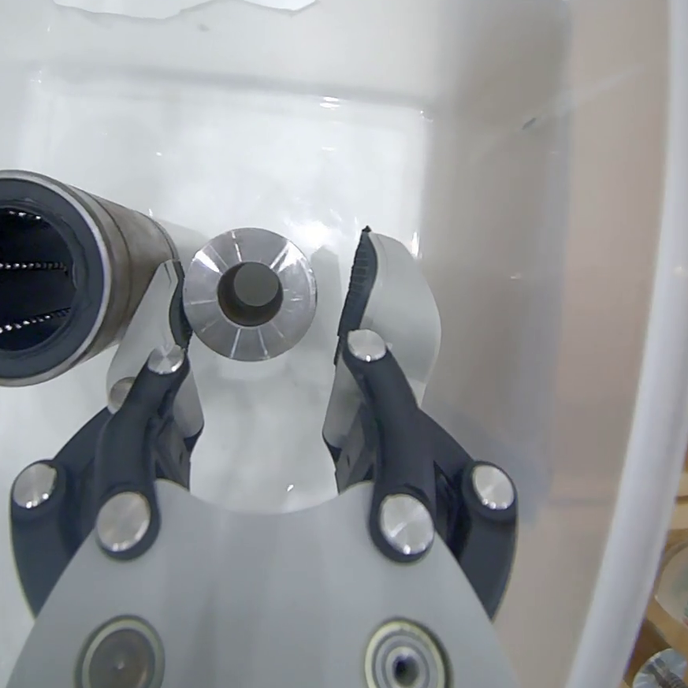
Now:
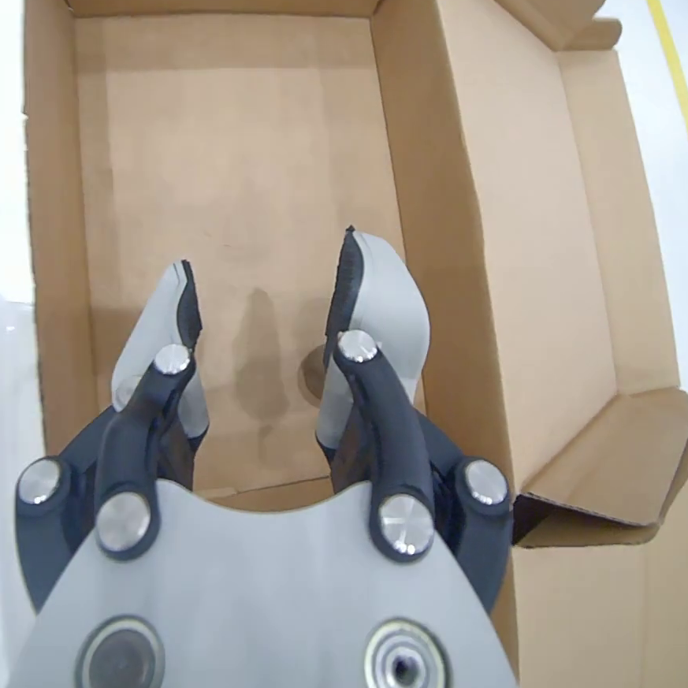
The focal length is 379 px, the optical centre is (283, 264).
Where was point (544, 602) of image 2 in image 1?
out of view
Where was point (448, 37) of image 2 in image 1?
out of view
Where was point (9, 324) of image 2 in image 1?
[360, 109]
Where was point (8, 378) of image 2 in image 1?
[348, 182]
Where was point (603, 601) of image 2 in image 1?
out of view
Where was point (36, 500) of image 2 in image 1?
on the gripper
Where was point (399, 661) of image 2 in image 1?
on the gripper
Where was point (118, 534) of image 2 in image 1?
on the gripper
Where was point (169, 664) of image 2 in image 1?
on the gripper
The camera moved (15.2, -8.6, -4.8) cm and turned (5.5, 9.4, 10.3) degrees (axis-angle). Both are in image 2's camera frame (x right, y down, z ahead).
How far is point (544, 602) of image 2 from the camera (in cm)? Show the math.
Match in image 1: out of view, so can't triangulate
Depth by eye ~ 18.6 cm
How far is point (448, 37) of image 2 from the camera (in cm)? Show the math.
Match in image 1: out of view, so can't triangulate
Depth by eye ~ 20.3 cm
